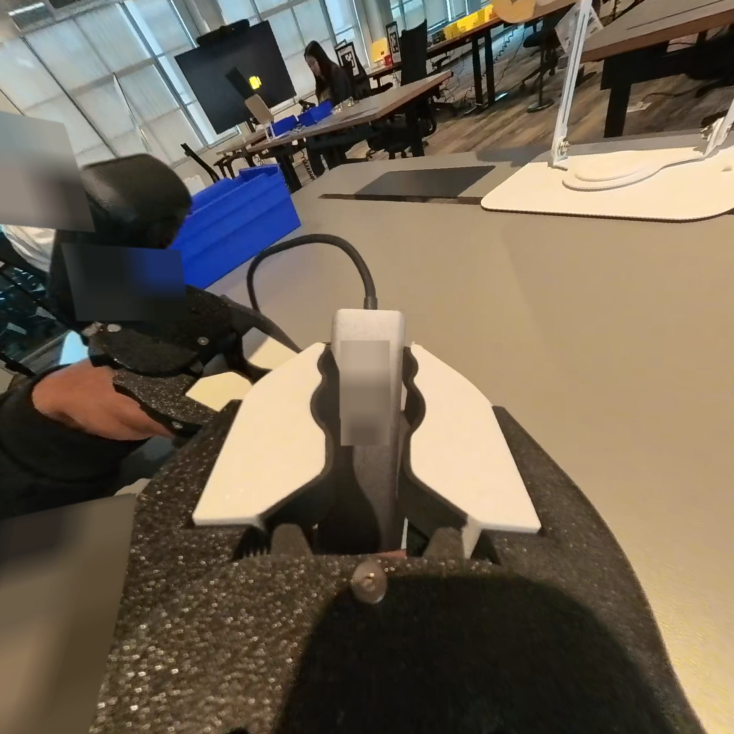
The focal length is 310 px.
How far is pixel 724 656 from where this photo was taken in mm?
105

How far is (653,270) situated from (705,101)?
3.21m

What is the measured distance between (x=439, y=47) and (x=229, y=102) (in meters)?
3.05

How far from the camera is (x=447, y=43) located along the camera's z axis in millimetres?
3495

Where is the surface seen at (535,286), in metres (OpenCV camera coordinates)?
(0.141, -0.067, 0.258)

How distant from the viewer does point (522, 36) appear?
4351 mm

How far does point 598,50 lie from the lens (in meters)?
1.09

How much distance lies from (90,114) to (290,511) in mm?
7248

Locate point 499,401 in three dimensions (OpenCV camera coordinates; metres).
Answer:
(0.085, 0.022, 0.198)

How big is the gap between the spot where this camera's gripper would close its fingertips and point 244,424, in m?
0.07

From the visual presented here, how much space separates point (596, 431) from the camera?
16.6 centimetres

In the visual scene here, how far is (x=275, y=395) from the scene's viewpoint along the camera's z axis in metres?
0.09

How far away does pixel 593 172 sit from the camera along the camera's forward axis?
32.7 cm

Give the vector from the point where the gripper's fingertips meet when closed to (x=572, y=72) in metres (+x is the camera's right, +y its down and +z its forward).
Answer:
(0.224, -0.310, 0.192)

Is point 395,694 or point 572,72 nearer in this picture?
point 395,694

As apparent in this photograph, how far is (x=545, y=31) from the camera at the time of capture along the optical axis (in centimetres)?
308.3

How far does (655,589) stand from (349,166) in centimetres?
91.5

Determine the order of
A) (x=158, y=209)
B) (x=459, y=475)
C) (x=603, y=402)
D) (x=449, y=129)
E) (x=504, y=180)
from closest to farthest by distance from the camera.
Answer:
(x=459, y=475), (x=158, y=209), (x=603, y=402), (x=504, y=180), (x=449, y=129)

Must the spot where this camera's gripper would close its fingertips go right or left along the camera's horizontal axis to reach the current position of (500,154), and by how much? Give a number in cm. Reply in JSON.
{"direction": "right", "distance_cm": 21.2}

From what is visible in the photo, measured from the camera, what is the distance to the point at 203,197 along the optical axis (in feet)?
2.08

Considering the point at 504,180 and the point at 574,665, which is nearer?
the point at 574,665

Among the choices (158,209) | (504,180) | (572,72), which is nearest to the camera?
(158,209)

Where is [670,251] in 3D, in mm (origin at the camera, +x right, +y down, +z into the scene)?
(229, -87, 232)

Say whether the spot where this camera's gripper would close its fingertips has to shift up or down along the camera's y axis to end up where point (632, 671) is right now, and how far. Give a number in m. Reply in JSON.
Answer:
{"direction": "down", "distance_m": 0.053}

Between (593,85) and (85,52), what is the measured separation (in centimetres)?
654.2

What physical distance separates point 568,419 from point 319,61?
4294mm
